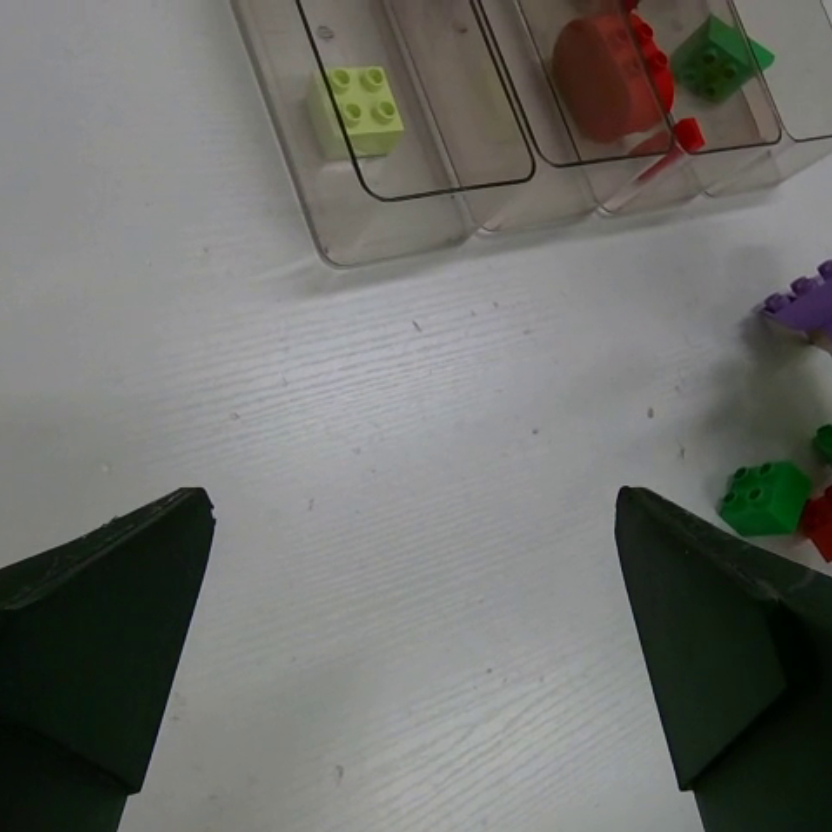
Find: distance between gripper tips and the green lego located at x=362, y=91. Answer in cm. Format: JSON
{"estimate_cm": 21.9}
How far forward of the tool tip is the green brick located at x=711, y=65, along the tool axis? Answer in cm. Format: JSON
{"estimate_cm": 32.9}
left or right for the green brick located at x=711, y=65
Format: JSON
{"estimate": "right"}
